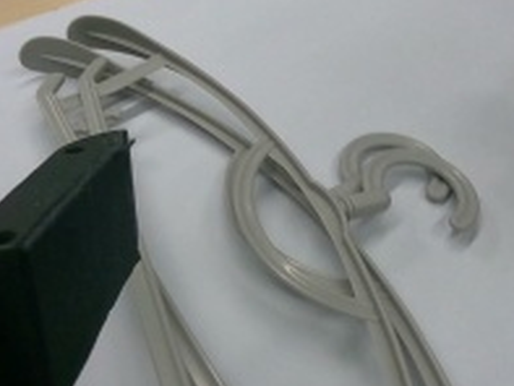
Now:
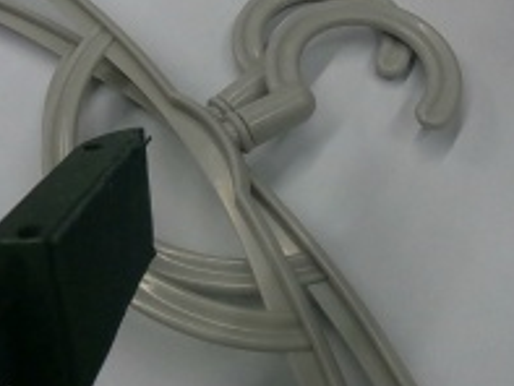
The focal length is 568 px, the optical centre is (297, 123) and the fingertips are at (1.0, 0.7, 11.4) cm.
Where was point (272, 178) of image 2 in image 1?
[360, 241]
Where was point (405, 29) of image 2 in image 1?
[447, 172]
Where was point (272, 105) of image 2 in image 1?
[366, 198]
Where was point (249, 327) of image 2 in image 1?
[343, 303]
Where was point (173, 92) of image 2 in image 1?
[310, 179]
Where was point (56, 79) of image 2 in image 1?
[234, 164]
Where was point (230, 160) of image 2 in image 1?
[341, 220]
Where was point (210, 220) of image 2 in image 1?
[323, 253]
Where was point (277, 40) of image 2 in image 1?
[369, 165]
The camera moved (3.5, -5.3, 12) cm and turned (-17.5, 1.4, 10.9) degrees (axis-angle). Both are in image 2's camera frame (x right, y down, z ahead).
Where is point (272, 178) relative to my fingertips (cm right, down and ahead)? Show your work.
Match in image 1: (360, 241)
Lens distortion: small
With the camera's turn undone = (360, 241) rotated by (17.5, -1.4, -10.9) degrees = (350, 54)
Shift in y = 54 - 178 = -124 px
Pixels from centre = 54 - 123 = -69 px
Depth = (focal length * move down - pixels from centre * move ahead) / shift = (568 * (-5.3) - (-69) * 12) / (-124) = (-3010.4 - (-828)) / (-124) = -2182.4 / (-124) = 17.6 cm
Right of the camera = (x - centre x) * depth / focal length = (272 - 297) * 17.6 / 568 = -0.8 cm
Down from the camera = (y - centre y) * depth / focal length = (178 - 123) * 17.6 / 568 = 1.7 cm
Offset = (right, down, depth) - fingertips = (-0.8, 1.7, 17.6) - (1.0, 0.7, 11.4) = (-1.8, 1.0, 6.2) cm
If I closed now, would that point be between the fingertips? no
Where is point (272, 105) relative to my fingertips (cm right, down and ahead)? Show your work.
Match in image 1: (366, 198)
Lens distortion: small
With the camera's turn undone = (366, 198) rotated by (17.5, -1.4, -10.9) degrees = (349, 11)
Shift in y = 11 - 105 = -94 px
Pixels from centre = 11 - 123 = -112 px
Depth = (focal length * move down - pixels from centre * move ahead) / shift = (568 * (-5.3) - (-112) * 12) / (-94) = (-3010.4 - (-1344)) / (-94) = -1666.4 / (-94) = 17.7 cm
Right of the camera = (x - centre x) * depth / focal length = (272 - 297) * 17.7 / 568 = -0.8 cm
Down from the camera = (y - centre y) * depth / focal length = (105 - 123) * 17.7 / 568 = -0.6 cm
Offset = (right, down, depth) - fingertips = (-0.8, -0.6, 17.7) - (1.0, 0.7, 11.4) = (-1.8, -1.3, 6.3) cm
If I closed now, would that point be between the fingertips? no
